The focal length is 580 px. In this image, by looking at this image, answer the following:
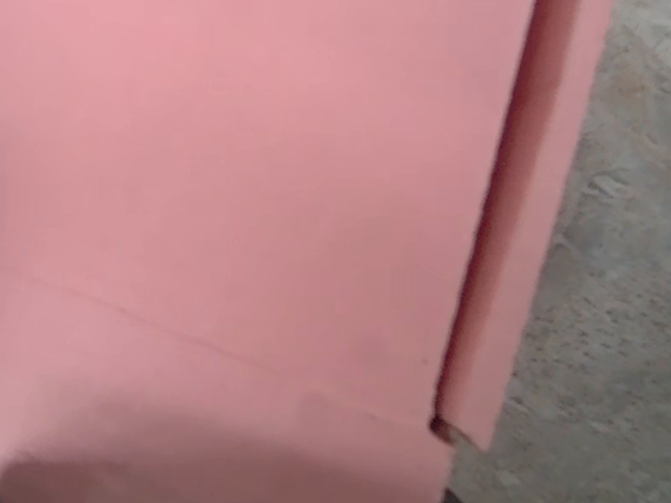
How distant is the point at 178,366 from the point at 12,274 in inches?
1.27

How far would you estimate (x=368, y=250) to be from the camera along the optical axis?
9.0cm

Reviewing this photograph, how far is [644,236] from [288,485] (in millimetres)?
90

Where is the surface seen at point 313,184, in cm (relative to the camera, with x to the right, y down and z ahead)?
(-0.4, -1.0, 9.0)

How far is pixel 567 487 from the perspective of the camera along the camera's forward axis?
0.133m

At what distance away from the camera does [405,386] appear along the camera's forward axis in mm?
90

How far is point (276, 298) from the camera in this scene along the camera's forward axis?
90 millimetres

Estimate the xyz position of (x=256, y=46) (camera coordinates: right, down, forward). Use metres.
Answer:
(-0.013, -0.031, 0.091)

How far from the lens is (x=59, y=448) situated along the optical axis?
89 millimetres

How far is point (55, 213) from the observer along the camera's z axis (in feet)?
0.293

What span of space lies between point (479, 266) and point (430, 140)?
19mm

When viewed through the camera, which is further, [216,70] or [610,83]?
[610,83]

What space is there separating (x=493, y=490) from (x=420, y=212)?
67 millimetres

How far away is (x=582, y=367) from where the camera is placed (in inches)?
5.28

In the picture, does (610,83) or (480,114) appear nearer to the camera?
(480,114)

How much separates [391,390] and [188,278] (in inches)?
1.32

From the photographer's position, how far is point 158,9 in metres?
0.091

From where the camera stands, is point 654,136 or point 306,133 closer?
point 306,133

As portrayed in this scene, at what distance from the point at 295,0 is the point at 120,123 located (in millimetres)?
34

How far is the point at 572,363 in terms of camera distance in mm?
134

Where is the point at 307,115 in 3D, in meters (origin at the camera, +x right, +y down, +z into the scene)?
(-0.005, -0.020, 0.091)
